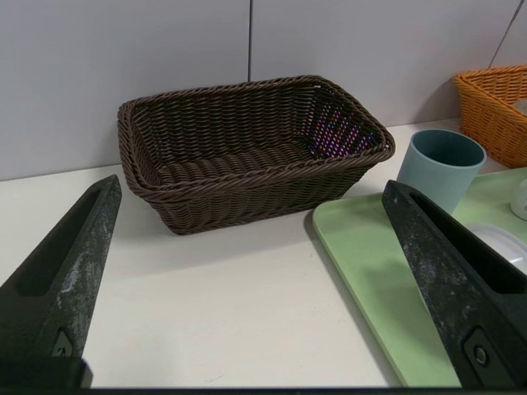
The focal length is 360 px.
How far off is the cup from whoever took this picture?
35.0 cm.

I need the length of the brown basket seen at 244,151.
29.3 cm.

How far does the brown basket seen at 244,151 lie from the point of view of this shot?
53.4 cm.

